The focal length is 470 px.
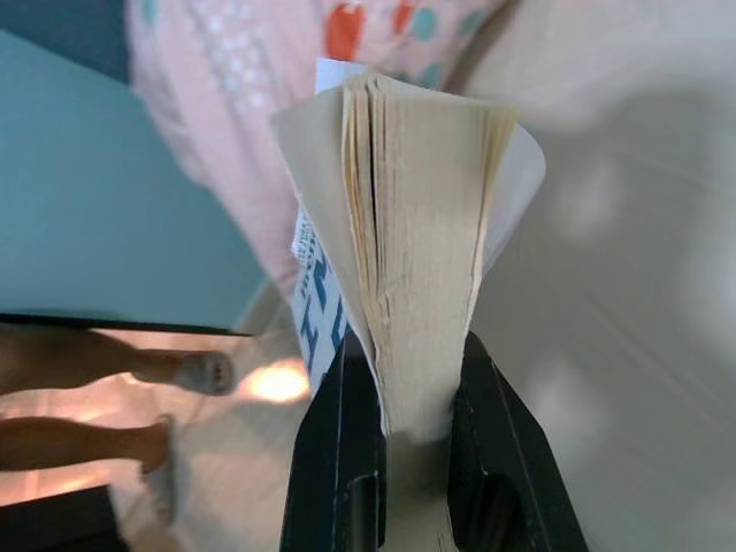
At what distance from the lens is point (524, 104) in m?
0.29

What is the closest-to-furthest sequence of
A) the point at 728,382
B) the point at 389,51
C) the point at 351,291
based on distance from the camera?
the point at 351,291
the point at 728,382
the point at 389,51

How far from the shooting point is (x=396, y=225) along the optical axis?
0.07 metres

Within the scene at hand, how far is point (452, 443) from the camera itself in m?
0.08

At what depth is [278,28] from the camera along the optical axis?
0.27 metres

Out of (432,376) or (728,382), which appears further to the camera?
(728,382)

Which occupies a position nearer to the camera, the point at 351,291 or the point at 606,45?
the point at 351,291

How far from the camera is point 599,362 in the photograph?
0.23 m

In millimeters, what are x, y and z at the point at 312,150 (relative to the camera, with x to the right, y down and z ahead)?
(-9, -19, 75)

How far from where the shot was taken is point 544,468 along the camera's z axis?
0.07 m

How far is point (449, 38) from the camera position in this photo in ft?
0.99

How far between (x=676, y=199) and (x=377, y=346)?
0.22m

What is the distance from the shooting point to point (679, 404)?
0.682 feet

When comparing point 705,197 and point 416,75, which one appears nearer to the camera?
point 705,197

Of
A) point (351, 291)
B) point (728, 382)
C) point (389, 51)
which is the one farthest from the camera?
point (389, 51)

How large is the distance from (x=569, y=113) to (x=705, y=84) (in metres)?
0.06

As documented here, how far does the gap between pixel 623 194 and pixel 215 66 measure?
9.85 inches

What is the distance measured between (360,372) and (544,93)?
0.26 meters

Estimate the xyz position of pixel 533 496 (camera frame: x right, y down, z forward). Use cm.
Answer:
(2.3, 3.1, 6.4)

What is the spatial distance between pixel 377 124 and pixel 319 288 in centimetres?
12.1

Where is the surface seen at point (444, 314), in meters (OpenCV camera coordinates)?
(0.012, 0.007, 0.073)

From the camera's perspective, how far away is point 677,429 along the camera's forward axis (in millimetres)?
206

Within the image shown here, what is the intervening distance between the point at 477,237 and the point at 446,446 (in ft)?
0.12
